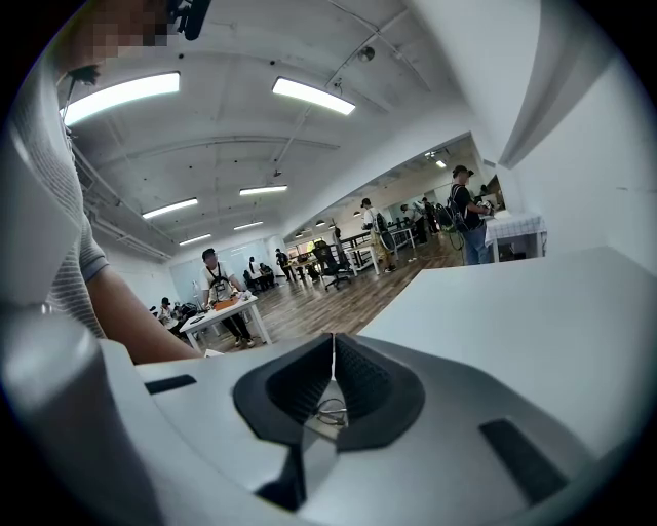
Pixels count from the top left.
Q: Give me the direct distance from the surface at (437, 265) to the surface at (334, 134).
A: 3.63m.
Q: Let me know the depth of the surface at (293, 260).
A: 4.89m.
Q: The surface at (250, 325) and the surface at (217, 184): distance?
A: 3.59m.
Q: Estimate, in the real 3D scene, the distance from the surface at (293, 260) to the surface at (455, 318).
A: 4.80m.
Q: So how far away from us is the surface at (250, 325) in this picture?
A: 2.74m.
Q: Estimate the camera's range to the surface at (334, 134).
A: 2.98m.
